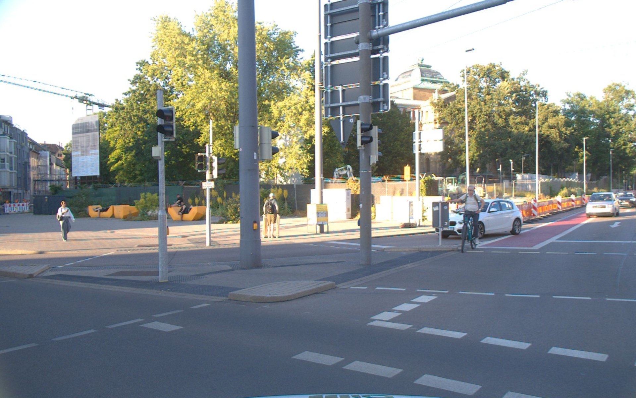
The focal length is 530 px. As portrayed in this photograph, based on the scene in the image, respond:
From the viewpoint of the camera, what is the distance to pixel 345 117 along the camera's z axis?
13.1 metres

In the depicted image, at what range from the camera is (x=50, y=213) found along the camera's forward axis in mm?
48654

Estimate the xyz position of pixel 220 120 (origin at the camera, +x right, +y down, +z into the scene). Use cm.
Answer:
(-1092, -755, 5673)

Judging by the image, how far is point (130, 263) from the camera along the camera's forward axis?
14.2m

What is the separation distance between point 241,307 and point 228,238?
15.6 meters

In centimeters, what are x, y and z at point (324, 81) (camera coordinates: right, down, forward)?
(2, -276, 1353)

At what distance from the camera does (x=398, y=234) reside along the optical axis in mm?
23039

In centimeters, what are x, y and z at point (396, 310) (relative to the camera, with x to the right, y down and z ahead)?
(100, 149, 727)

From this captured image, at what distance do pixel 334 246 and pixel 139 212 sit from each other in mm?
26430

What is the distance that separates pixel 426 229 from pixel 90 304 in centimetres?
1878

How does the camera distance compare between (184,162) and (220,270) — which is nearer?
(220,270)

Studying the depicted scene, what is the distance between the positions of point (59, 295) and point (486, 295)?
7120 mm

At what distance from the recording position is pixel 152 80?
61.0 meters

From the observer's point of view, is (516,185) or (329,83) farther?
(516,185)

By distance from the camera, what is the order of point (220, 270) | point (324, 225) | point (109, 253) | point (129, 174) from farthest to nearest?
point (129, 174) > point (324, 225) > point (109, 253) > point (220, 270)

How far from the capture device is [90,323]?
6.82 meters

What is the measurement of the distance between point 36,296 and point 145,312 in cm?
292

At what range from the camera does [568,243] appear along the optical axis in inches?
644

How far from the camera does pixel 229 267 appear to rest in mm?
12718

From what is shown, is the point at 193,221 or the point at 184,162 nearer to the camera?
the point at 193,221

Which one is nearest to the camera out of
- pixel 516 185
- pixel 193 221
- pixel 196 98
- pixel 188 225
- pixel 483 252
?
pixel 483 252

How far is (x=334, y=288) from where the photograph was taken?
912cm

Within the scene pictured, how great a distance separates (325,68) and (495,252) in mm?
6477
